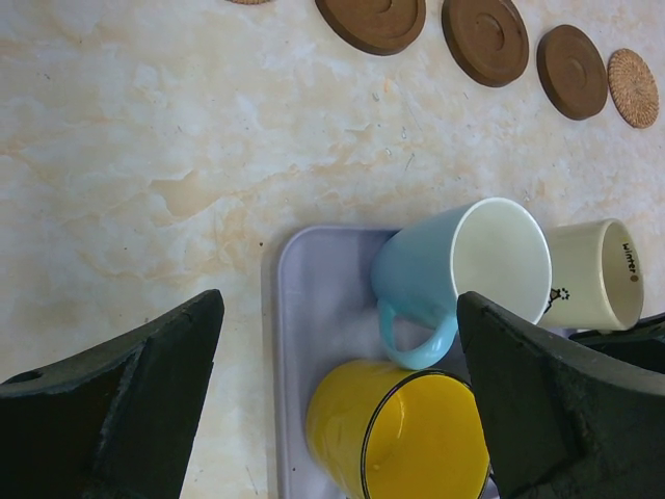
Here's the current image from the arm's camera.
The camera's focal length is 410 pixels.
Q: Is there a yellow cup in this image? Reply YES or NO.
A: YES.
